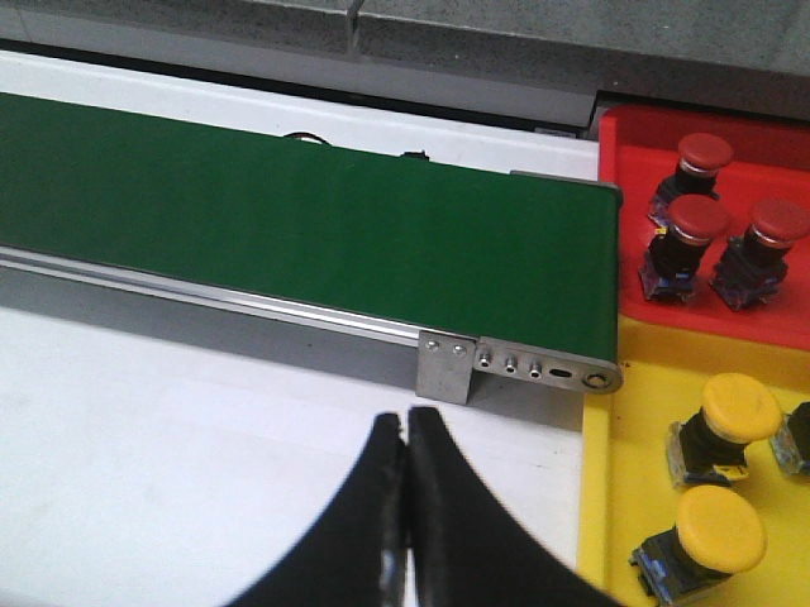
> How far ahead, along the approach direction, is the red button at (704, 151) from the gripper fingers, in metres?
0.357 m
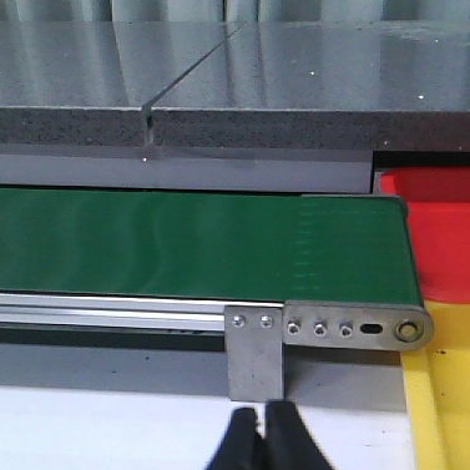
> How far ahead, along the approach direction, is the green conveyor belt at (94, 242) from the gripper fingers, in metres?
0.293 m
